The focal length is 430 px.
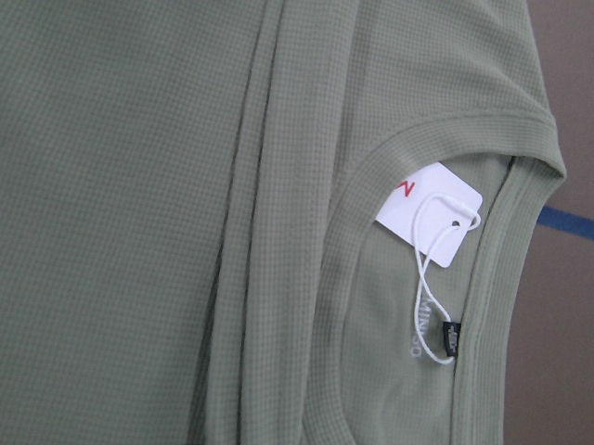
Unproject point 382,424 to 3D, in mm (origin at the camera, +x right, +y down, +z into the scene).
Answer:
(35, 84, 177)

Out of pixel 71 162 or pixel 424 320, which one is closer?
pixel 71 162

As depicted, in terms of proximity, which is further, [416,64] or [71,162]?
[416,64]

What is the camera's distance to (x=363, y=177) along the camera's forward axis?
0.603 ft

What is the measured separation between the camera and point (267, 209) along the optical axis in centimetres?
17.3

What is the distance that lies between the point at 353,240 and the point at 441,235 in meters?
0.041

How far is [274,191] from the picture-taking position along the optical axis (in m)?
0.174

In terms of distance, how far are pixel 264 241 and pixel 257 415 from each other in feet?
0.220

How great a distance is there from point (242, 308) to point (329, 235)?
46 millimetres

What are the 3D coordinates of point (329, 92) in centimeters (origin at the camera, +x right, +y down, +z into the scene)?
(1.3, -5.6, 18.5)

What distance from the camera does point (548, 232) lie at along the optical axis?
8.20 inches

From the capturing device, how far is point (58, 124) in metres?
0.160

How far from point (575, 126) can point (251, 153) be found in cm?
16.8

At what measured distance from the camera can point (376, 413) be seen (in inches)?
6.96

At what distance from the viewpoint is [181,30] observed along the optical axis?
17.5 cm

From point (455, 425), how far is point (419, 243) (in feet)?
0.261

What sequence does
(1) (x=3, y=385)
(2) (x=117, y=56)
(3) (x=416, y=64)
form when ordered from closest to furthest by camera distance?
1. (1) (x=3, y=385)
2. (2) (x=117, y=56)
3. (3) (x=416, y=64)

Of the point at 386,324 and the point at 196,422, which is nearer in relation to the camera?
the point at 196,422

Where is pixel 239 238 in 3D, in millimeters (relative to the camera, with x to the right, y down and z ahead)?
(-23, 7, 172)

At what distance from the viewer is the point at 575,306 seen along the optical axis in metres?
0.207

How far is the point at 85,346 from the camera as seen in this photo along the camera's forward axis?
0.509 ft

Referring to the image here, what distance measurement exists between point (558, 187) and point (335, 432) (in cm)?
15.8

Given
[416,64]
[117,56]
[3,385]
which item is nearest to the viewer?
[3,385]
